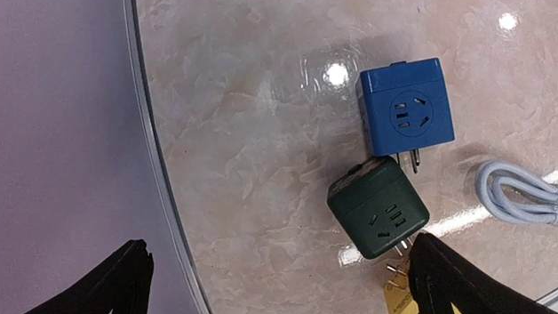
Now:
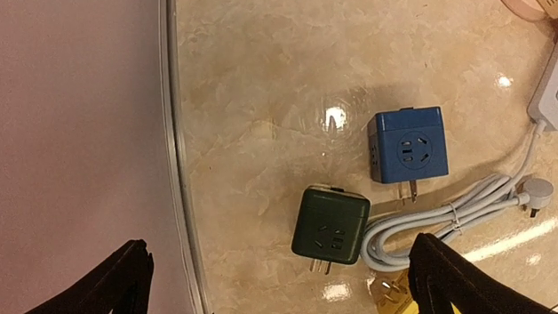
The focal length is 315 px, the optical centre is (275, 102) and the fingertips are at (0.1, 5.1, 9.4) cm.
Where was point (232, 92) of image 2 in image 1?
[200, 65]
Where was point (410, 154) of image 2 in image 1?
[406, 118]
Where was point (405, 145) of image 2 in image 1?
[399, 108]
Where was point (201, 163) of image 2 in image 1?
[175, 147]
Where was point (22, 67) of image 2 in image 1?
out of view
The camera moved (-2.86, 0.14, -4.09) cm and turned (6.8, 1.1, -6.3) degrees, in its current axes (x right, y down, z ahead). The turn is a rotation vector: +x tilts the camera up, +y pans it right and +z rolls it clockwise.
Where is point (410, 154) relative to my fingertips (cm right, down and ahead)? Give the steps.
Same point in image 1: (406, 118)
Lens distortion: too large to triangulate
Depth ~ 23.5 cm
Right of the camera ~ 10.9 cm
Down from the camera ~ 4.1 cm
From the fingertips = (right, down, depth) - fingertips = (10.9, 4.1, 23.5) - (0.1, 5.1, 9.4) = (10.8, -1.0, 14.1) cm
Between the fingers? no
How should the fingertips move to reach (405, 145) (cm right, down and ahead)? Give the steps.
Same point in image 1: (399, 108)
Lens distortion: too large to triangulate
Depth ~ 23.8 cm
Right of the camera ~ 10.5 cm
Down from the camera ~ 3.4 cm
From the fingertips = (right, down, depth) - fingertips = (10.5, 3.4, 23.8) - (0.1, 5.1, 9.4) = (10.4, -1.7, 14.4) cm
Between the fingers? no
